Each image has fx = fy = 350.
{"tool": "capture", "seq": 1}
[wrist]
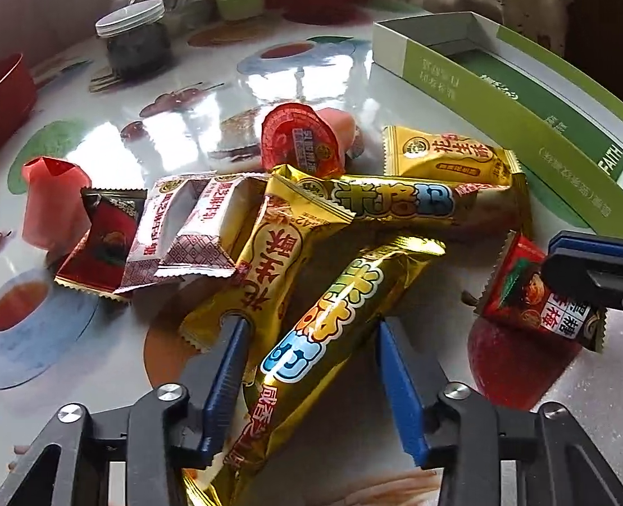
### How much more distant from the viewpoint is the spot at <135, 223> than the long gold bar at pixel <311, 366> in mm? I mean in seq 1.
45 mm

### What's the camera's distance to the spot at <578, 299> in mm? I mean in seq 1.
105 mm

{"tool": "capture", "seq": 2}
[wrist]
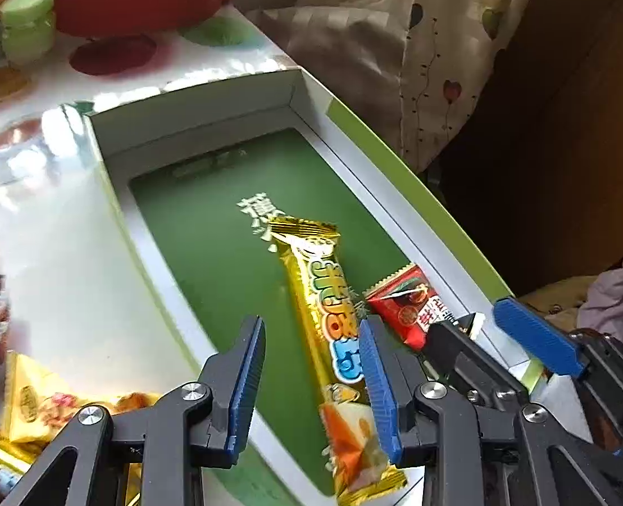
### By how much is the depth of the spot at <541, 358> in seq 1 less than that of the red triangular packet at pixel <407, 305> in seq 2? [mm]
45 mm

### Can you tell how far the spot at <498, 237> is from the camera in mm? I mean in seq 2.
838 mm

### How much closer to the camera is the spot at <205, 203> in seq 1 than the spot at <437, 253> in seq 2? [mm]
53 mm

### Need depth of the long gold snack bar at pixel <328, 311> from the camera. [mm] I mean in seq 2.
144 mm

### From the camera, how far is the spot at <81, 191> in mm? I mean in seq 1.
148 mm

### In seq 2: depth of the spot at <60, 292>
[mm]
131 mm

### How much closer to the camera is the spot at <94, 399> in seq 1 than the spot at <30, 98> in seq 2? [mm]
62 mm

